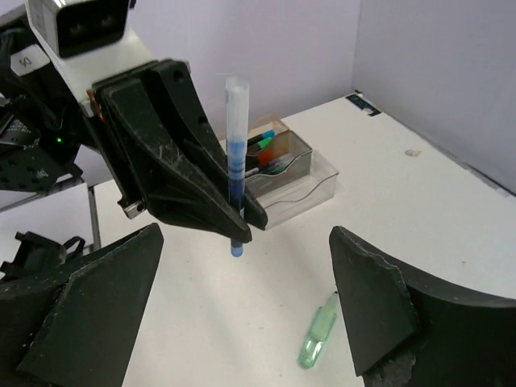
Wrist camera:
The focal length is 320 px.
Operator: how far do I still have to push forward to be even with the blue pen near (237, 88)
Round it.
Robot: 0.05 m or so.
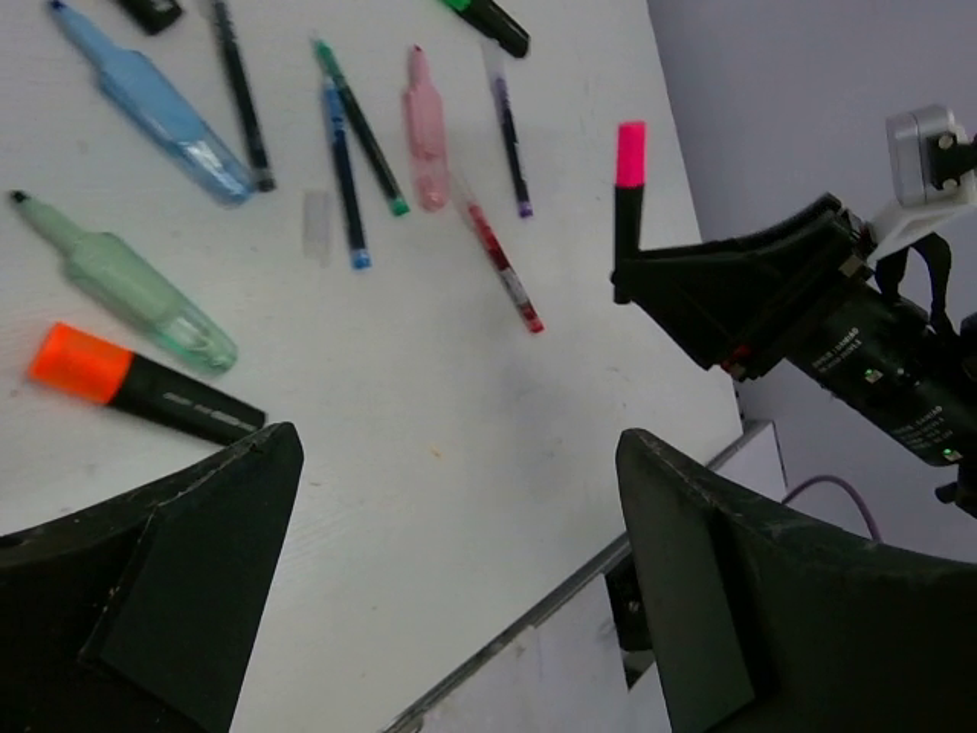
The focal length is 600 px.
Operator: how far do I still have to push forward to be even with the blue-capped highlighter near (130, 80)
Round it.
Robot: 0.21 m or so.
